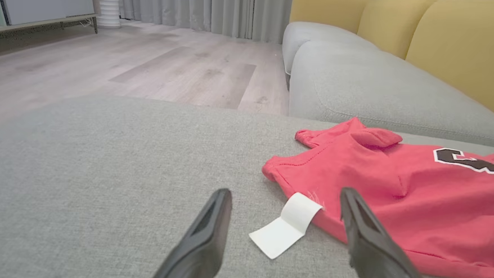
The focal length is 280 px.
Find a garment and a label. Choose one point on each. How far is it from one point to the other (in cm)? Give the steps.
Garment: pixel (430, 207), depth ≈ 21.3 cm
Label: pixel (284, 225), depth ≈ 21.0 cm
Difference across the image ≈ 11.4 cm
Depth difference = 21.3 - 21.0 = 0.3 cm
Distance = √(difference across the image² + depth difference²) = √(11.4² + 0.3²) = 11.4 cm
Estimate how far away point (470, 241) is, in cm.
19.9
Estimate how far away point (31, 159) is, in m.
0.241
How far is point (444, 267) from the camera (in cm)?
18.9
